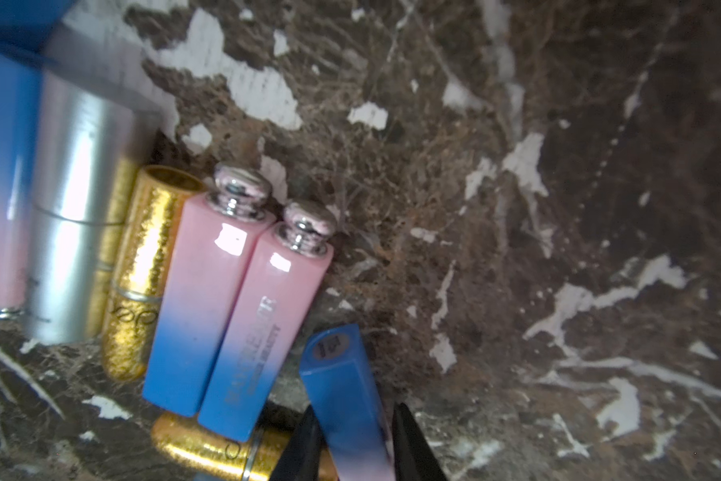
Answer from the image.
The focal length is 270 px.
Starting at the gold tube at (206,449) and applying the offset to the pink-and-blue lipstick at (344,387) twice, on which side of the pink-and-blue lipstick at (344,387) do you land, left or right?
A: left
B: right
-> B
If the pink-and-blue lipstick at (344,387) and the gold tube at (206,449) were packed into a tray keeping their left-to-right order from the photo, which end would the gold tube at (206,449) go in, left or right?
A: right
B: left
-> B
